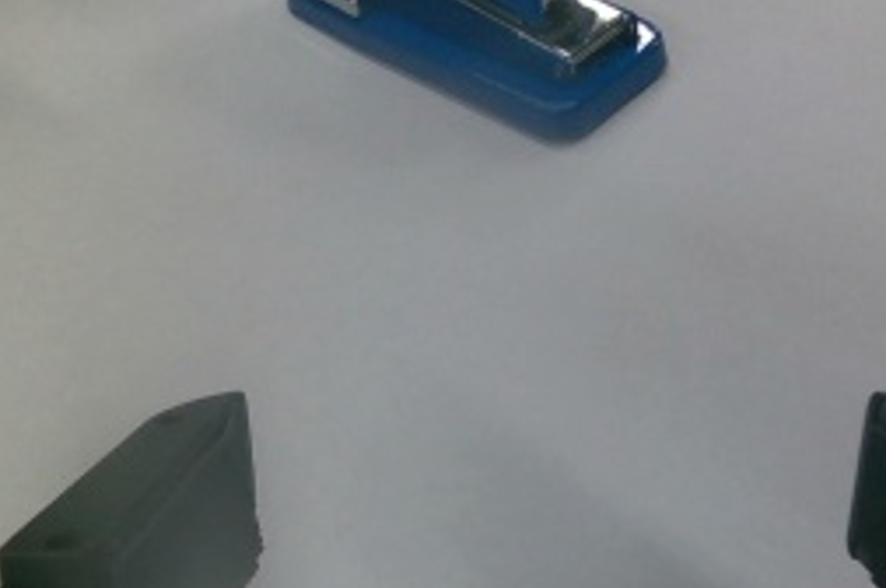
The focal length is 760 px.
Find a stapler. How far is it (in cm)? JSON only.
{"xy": [495, 29], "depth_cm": 20.8}
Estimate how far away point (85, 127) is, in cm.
24.0
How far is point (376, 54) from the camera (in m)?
0.23
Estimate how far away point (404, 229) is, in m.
0.20
